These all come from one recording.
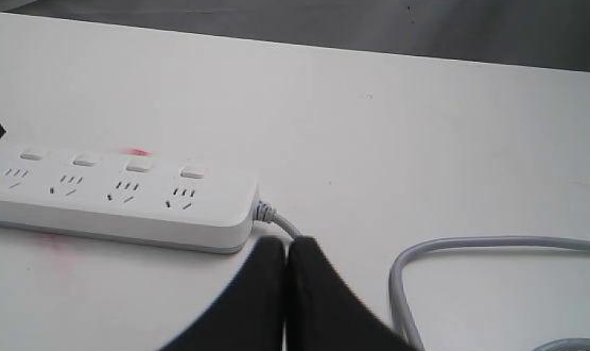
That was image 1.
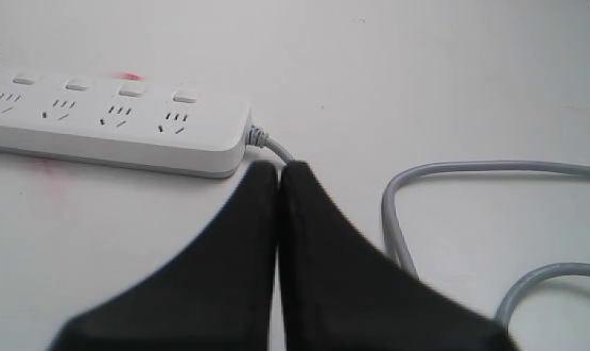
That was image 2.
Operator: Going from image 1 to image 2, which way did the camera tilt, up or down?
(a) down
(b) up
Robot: a
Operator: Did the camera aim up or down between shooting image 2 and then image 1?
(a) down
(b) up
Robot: b
